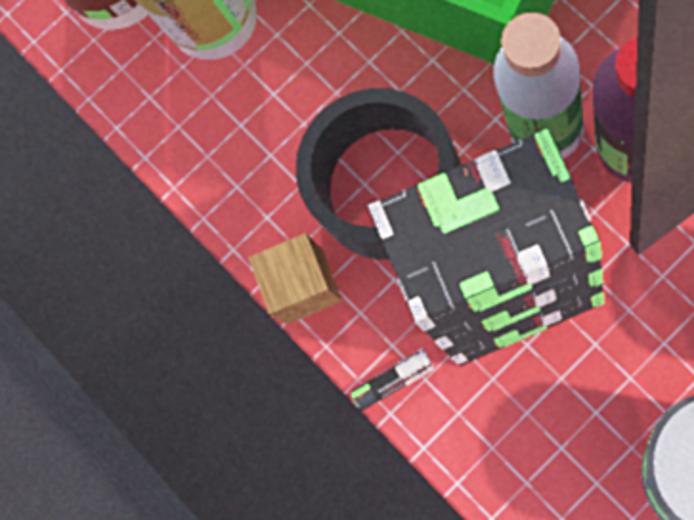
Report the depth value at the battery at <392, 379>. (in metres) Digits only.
0.681
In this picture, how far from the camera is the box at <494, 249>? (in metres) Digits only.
0.534
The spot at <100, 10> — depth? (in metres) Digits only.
0.764
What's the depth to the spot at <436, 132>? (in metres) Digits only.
0.673
